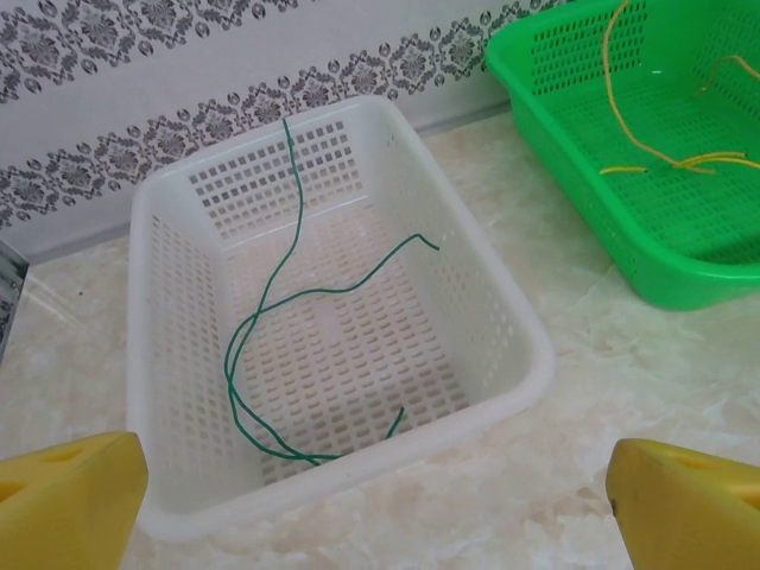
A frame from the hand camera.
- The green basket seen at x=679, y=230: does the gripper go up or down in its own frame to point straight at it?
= down
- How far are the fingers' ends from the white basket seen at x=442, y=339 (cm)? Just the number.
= 30.9
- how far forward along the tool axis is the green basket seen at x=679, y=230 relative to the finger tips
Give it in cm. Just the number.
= 33.1
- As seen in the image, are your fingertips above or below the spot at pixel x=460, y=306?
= below
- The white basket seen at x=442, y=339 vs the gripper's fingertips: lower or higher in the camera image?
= higher
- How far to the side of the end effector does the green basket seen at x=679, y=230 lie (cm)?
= right 27.5
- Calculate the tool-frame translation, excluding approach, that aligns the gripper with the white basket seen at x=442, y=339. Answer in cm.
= right 5.7, then down 14.1
